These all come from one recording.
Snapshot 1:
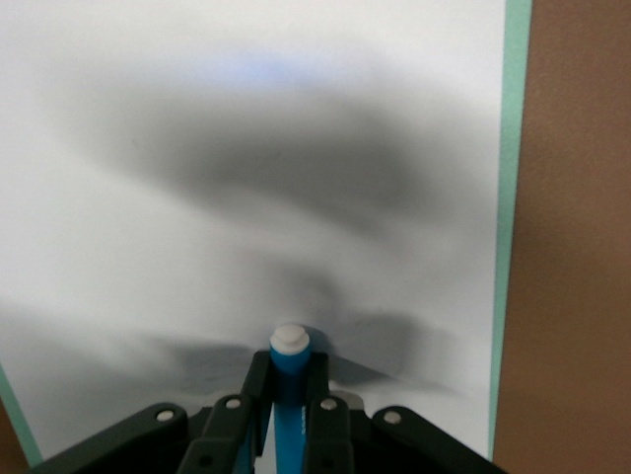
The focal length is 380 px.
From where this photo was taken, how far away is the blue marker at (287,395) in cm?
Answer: 15.2 centimetres.
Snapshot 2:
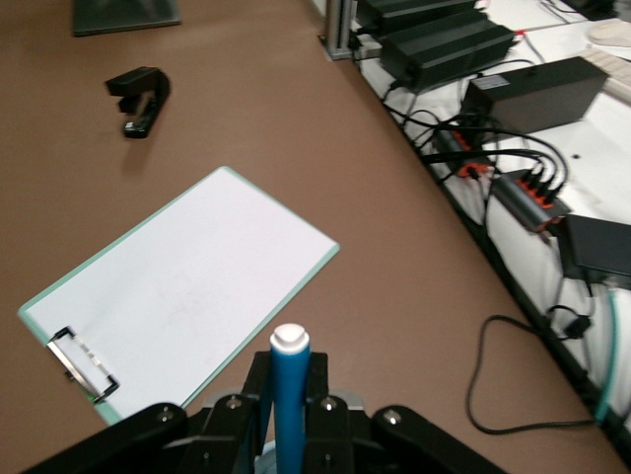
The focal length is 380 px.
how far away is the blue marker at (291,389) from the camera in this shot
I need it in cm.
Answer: 15.0 centimetres.
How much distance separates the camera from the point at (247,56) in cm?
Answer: 74.1 centimetres.
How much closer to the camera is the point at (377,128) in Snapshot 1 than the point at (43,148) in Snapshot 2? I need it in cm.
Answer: 44.1 centimetres.
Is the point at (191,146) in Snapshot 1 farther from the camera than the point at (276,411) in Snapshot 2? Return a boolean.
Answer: False
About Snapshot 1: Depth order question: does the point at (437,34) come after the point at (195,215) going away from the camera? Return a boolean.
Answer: False
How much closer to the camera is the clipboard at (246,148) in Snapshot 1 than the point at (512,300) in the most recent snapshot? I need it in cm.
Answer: 32.7 centimetres.
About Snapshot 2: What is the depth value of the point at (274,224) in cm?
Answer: 50.7 centimetres.
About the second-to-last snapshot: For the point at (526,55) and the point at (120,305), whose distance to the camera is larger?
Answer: The point at (120,305).
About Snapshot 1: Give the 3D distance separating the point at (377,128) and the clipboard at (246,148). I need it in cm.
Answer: 4.5 centimetres.
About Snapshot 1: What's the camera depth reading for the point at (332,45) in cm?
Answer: 12.2 centimetres.
